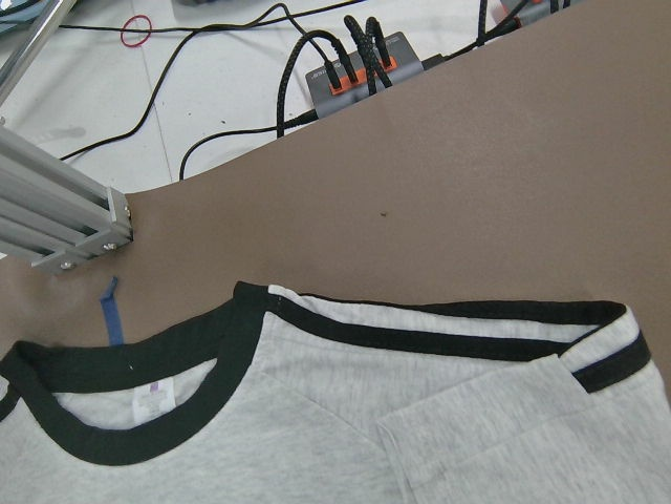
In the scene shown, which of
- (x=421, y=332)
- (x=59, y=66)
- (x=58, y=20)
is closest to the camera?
(x=421, y=332)

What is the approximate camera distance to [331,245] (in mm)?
289

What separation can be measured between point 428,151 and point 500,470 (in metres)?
0.176

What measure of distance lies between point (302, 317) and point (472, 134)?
5.76 inches

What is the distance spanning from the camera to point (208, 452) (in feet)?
0.880

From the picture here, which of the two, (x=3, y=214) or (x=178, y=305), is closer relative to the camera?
(x=3, y=214)

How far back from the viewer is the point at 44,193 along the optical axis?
9.94 inches

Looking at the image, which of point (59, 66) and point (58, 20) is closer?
point (58, 20)

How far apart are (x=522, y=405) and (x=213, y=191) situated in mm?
222

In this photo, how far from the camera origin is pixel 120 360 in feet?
0.975

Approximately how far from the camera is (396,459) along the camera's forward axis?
0.793ft

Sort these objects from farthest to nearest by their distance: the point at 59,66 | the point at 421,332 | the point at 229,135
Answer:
the point at 59,66 → the point at 229,135 → the point at 421,332

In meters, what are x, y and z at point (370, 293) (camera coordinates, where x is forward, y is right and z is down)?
(0.275, 0.019, 0.024)

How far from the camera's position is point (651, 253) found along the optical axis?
24.4 cm

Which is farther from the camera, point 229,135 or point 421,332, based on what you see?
point 229,135

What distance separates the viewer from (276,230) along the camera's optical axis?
30.1 cm

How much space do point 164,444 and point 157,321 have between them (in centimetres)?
7.2

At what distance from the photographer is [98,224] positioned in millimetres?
293

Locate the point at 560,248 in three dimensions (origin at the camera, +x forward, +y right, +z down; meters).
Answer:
(0.256, 0.118, -0.001)

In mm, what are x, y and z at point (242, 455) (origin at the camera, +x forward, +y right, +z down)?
(263, -51, 111)

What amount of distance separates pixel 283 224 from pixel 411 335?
10.5 cm

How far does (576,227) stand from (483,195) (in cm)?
5.1

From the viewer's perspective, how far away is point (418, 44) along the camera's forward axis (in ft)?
1.431
